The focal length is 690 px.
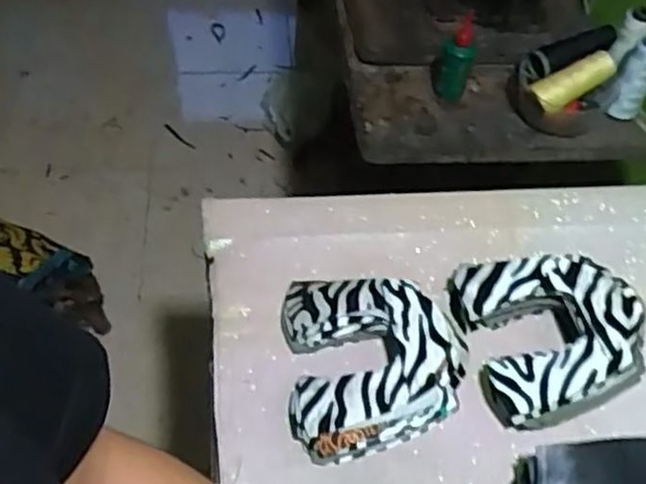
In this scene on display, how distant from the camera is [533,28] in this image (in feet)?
3.272

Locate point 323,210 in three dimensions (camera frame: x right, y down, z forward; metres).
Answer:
(0.000, -0.035, 0.759)

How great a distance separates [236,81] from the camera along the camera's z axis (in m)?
2.102

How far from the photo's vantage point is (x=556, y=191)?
2.654 feet

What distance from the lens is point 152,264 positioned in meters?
1.628

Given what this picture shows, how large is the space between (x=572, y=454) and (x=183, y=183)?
1349 mm

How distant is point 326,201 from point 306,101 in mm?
1134

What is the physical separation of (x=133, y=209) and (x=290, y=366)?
115.6 cm

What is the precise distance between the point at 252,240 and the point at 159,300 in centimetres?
91.5

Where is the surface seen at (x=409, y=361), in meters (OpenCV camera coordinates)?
(0.076, 0.105, 0.618)

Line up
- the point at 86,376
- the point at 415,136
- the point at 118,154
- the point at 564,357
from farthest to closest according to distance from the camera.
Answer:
the point at 118,154 > the point at 415,136 > the point at 564,357 > the point at 86,376

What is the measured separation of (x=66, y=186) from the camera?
1712 mm

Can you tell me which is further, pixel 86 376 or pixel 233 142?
pixel 233 142

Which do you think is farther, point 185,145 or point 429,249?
point 185,145

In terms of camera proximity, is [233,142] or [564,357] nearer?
[564,357]

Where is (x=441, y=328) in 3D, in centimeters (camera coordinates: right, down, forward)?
(10.8, 7.8, 63.9)

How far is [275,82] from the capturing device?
2009 mm

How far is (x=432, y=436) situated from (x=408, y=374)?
63mm

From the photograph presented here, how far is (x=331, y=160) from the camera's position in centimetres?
173.1

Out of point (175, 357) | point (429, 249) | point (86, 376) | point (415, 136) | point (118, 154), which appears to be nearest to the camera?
point (86, 376)

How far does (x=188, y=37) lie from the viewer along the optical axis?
7.068 ft

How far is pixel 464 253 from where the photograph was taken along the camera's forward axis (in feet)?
2.438

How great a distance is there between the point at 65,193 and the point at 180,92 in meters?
0.568
